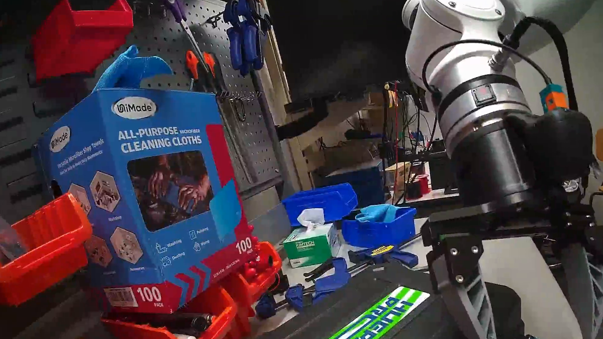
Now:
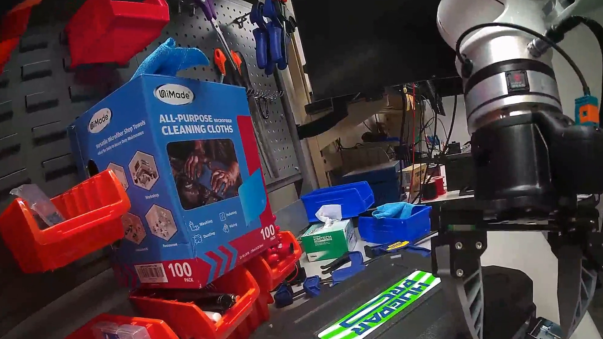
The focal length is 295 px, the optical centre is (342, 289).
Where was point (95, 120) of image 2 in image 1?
[55, 139]
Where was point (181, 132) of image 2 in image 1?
[143, 148]
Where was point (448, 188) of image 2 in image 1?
[433, 187]
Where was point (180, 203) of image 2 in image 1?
[144, 225]
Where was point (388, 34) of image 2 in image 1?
[367, 31]
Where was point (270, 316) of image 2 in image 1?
[251, 330]
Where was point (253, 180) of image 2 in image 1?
[226, 191]
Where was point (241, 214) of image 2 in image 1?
[213, 230]
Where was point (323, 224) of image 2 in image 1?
[305, 228]
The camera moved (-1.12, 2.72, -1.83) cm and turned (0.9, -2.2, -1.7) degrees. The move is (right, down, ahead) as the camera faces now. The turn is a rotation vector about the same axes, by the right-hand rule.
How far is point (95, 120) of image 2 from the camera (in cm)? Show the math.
Same point in image 1: (55, 139)
Lens distortion: too large to triangulate
Depth by eye ≈ 28.6 cm
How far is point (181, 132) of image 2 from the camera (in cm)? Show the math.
Same point in image 1: (143, 148)
Lens distortion: too large to triangulate
Depth by eye ≈ 29.9 cm
